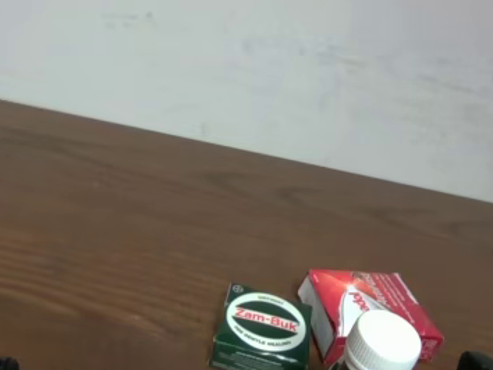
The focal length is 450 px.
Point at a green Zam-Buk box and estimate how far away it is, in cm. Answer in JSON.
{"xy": [262, 335], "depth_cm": 29.7}
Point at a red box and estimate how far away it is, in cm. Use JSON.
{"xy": [340, 292], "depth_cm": 33.5}
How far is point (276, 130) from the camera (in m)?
0.588
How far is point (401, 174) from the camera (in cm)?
60.3
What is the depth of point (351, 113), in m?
0.567
